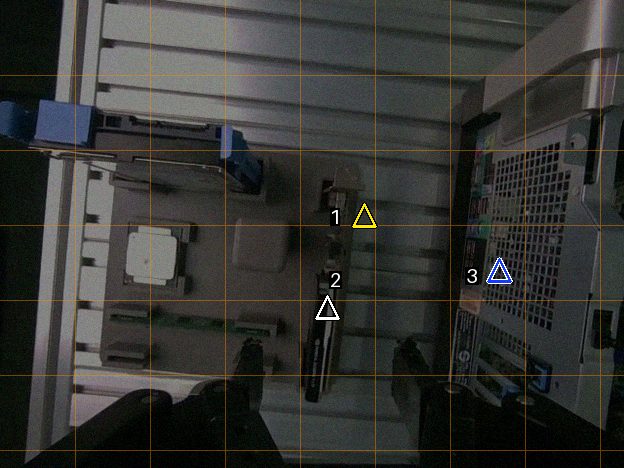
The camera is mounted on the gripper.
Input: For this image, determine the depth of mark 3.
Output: approximately 281 millimeters
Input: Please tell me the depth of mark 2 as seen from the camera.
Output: approximately 274 millimeters
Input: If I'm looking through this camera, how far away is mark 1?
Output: approximately 355 millimeters
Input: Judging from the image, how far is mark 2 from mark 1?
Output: approximately 113 millimeters
